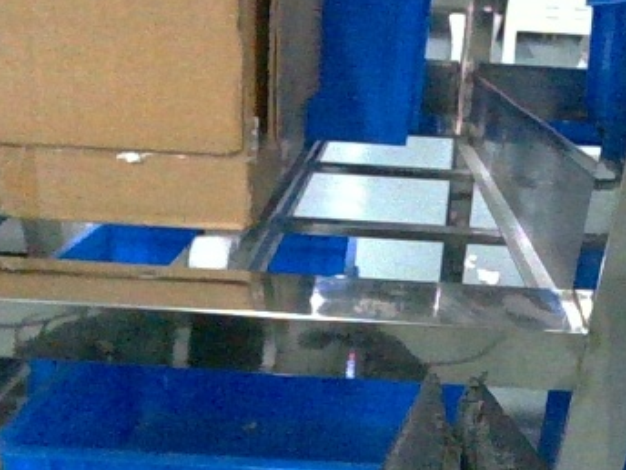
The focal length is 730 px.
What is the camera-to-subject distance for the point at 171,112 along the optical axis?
398 mm

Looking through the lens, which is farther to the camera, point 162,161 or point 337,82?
point 337,82

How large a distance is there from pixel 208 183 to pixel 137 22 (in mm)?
91

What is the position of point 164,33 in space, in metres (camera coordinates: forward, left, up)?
(0.385, 0.076, 0.104)

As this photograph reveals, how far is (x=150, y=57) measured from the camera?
1.279ft

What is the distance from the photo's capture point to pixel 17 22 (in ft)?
1.28

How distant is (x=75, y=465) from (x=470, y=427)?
613 mm

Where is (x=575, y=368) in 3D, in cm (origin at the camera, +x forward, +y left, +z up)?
(35.4, -13.1, -6.7)

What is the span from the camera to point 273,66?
16.05 inches

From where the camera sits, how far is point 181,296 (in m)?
0.37

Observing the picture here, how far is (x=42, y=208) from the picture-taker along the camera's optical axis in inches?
16.84

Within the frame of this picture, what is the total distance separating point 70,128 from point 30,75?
0.03m

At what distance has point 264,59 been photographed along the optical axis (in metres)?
0.41

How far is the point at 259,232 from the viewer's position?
1.593 feet

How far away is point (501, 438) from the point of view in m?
0.08

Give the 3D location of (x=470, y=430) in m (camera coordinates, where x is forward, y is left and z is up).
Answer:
(0.083, -0.018, -0.023)

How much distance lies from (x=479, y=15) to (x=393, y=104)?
247 millimetres

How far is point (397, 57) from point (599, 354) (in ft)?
1.65

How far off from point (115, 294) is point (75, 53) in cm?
12.9
